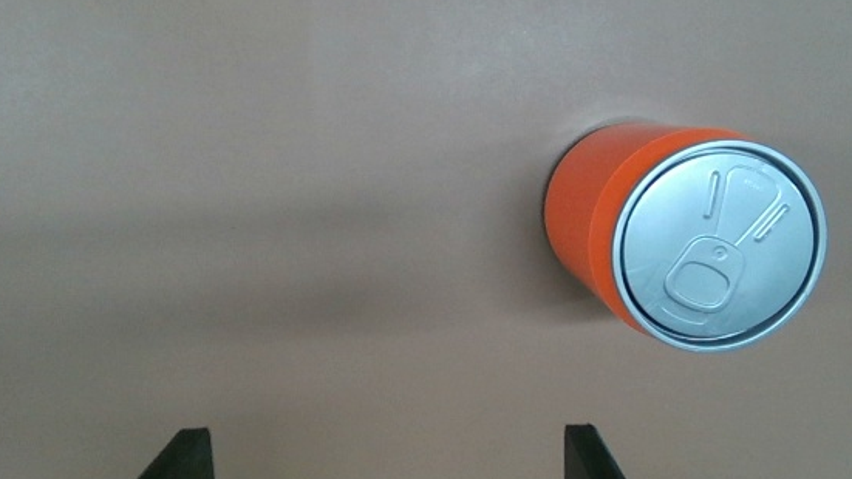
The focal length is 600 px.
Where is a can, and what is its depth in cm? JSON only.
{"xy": [691, 226], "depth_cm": 44.8}
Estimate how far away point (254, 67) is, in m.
0.619
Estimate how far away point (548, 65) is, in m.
0.622
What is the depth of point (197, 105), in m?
0.626
